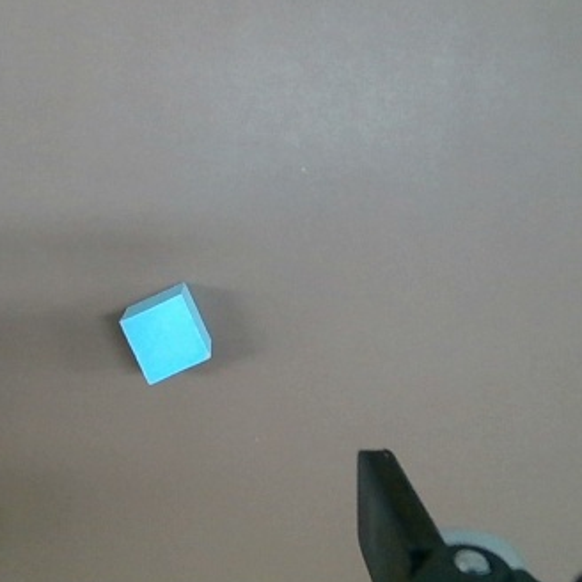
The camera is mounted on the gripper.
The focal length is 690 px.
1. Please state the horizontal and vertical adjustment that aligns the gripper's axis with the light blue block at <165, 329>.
left by 1.7 centimeters, then down by 9.1 centimeters
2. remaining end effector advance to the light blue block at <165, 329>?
41.3 centimeters
